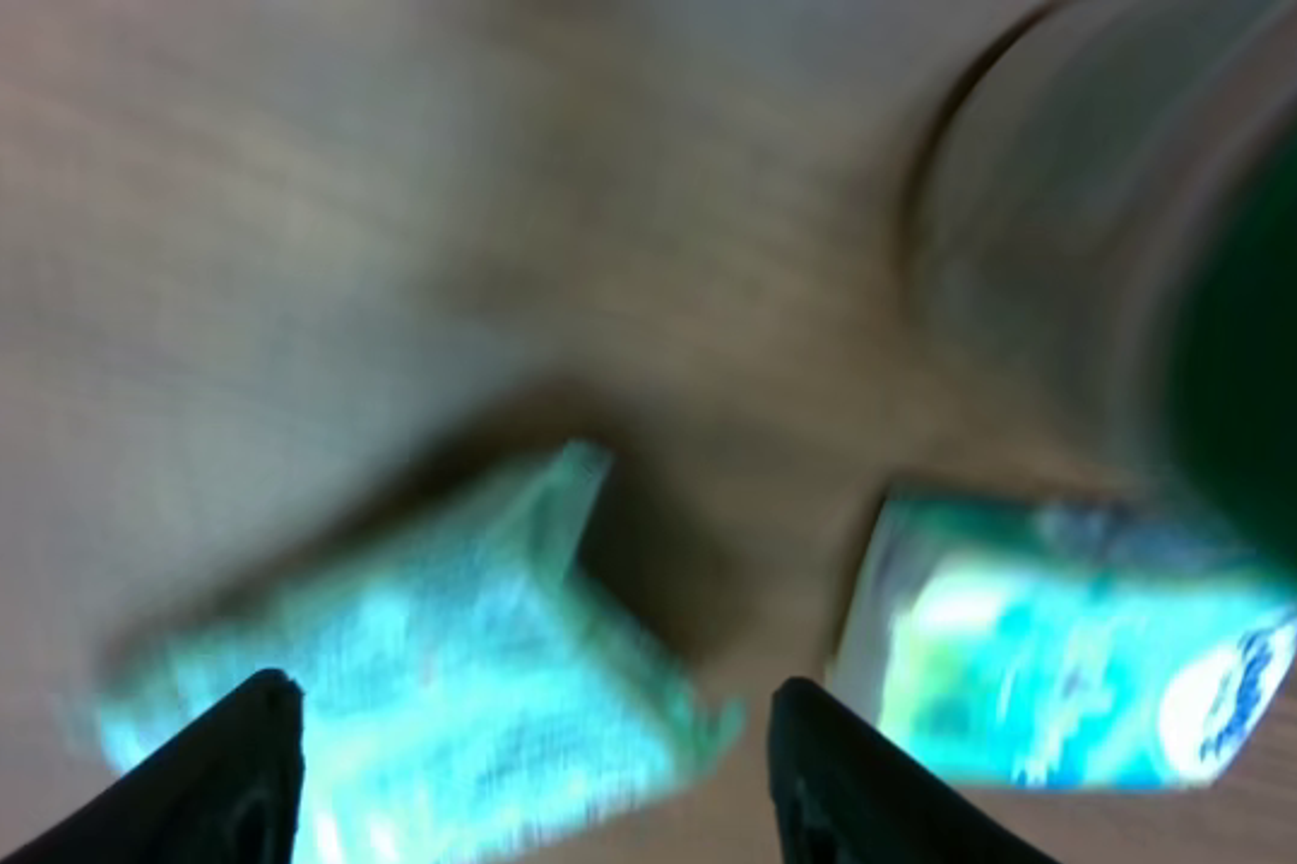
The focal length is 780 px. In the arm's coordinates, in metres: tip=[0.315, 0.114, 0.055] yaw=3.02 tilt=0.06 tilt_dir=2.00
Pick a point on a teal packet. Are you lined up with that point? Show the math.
Teal packet: pixel (1074, 634)
Spot straight below the gripper: (547, 477)
Error right in the picture ≈ 0.104 m
Error up in the picture ≈ -0.032 m
Picture right, in the arm's axes = (cos(yaw), sin(yaw)) = (cos(3.02), sin(3.02)) = (-0.993, 0.121)
Picture up, in the arm's axes = (-sin(yaw), cos(yaw)) = (-0.121, -0.993)
Move = error right * picture right + error up * picture up = 0.104 * (-0.993, 0.121) + (-0.032) * (-0.121, -0.993) = (-0.099, 0.044) m
New position = tip + move = (0.315, 0.114) + (-0.099, 0.044) = (0.216, 0.158) m
Length of the move = sqrt((-0.099)^2 + 0.044^2) = 0.108 m
Lined up (within 0.02 m)? 0.108 >= 0.02, so no
